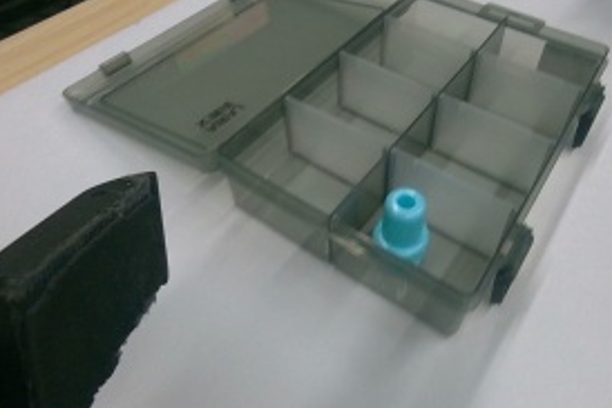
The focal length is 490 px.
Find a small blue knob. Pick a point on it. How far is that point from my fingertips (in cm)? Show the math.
Where the fingertips would meet: pixel (398, 190), depth ~ 11.4 cm
Small blue knob: pixel (400, 232), depth ~ 21.0 cm
Forward = object depth - fingertip depth = 21.0 - 11.4 = 9.6 cm
Right of the fingertips ~ 0.9 cm
Down from the fingertips ~ 2.5 cm
Distance = sqrt(forward**2 + right**2 + down**2) = sqrt(9.6**2 + 0.9**2 + 2.5**2) = 10.0 cm
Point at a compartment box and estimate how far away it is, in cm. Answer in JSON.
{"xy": [345, 88], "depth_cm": 29.2}
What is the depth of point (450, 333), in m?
0.208
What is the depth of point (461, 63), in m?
0.293
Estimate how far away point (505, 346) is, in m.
0.209
